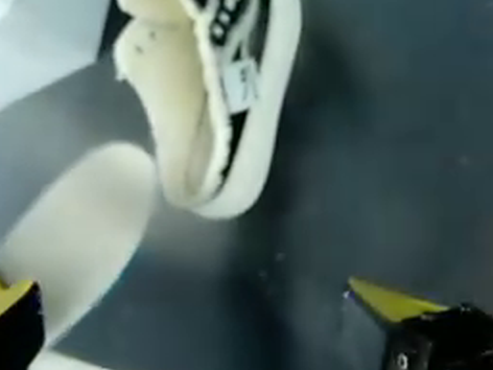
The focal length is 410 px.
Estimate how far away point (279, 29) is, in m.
0.317
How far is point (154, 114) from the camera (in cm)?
31.6
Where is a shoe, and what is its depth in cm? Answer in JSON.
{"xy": [204, 52], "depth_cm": 25.9}
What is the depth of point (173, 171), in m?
0.307
